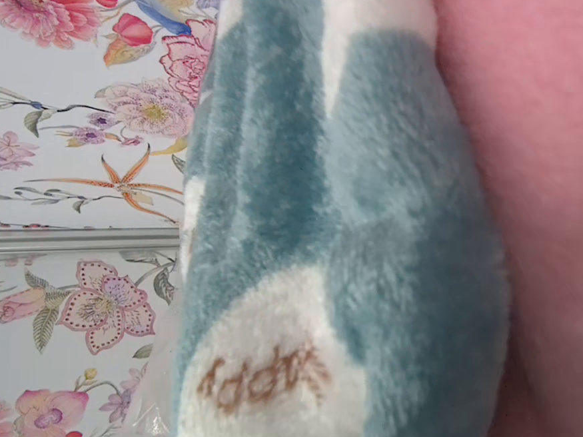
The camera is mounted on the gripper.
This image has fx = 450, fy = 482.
depth of the point at column 281, row 25
In centimetres, please. A rough figure will do.
12 centimeters.
From where this photo was taken, how far away is the point at column 426, row 212 in centimetres? A rough figure will do.
8 centimeters.
Find the depth of the point at column 412, row 388. In centimetres, please. A rough figure will do.
7 centimeters.
